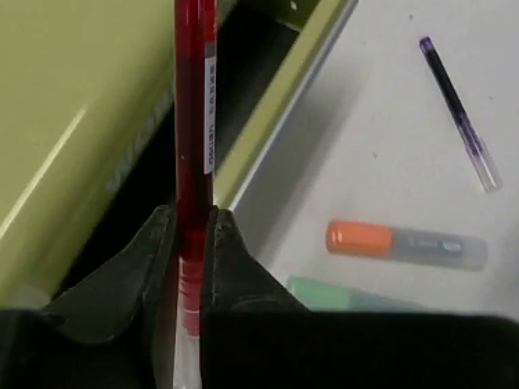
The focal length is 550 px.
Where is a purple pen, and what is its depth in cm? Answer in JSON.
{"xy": [458, 111], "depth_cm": 44.5}
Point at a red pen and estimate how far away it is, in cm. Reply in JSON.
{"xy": [194, 58], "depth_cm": 12.1}
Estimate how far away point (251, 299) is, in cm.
8.4
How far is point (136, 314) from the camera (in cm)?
7.7
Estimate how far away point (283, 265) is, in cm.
40.7
